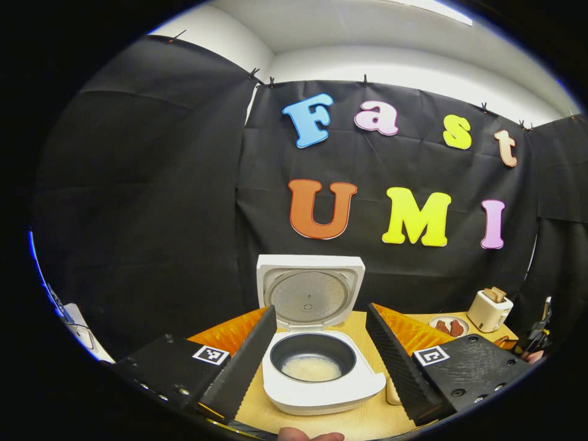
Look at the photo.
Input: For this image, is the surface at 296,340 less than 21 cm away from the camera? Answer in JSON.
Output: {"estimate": false}
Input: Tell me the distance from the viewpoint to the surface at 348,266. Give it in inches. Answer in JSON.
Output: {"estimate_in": 14.8}
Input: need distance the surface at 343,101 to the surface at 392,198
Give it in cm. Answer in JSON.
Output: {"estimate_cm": 61.2}
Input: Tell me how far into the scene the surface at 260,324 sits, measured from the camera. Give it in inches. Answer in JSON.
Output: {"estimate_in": 4.4}
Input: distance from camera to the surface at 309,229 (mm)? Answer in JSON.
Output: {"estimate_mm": 899}
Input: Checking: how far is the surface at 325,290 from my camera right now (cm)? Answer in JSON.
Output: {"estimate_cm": 40.0}
